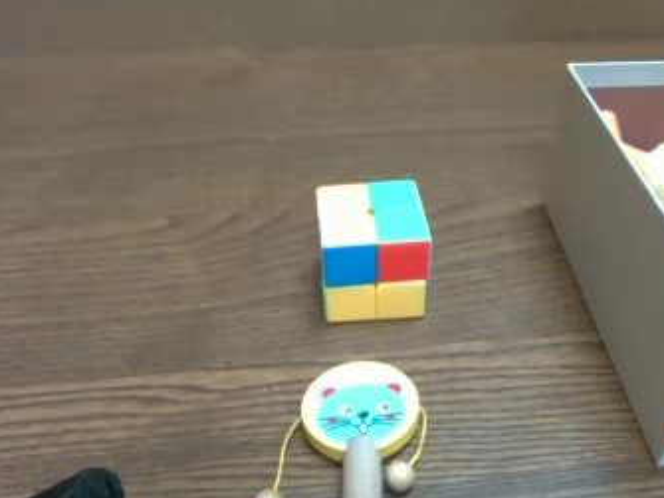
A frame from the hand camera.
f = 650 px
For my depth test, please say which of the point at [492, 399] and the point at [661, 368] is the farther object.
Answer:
the point at [492, 399]
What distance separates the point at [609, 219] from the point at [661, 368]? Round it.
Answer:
about 3 in
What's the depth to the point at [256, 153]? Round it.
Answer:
about 18 in
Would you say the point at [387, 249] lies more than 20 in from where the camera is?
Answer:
no
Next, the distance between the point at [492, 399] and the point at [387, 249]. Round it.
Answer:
about 3 in
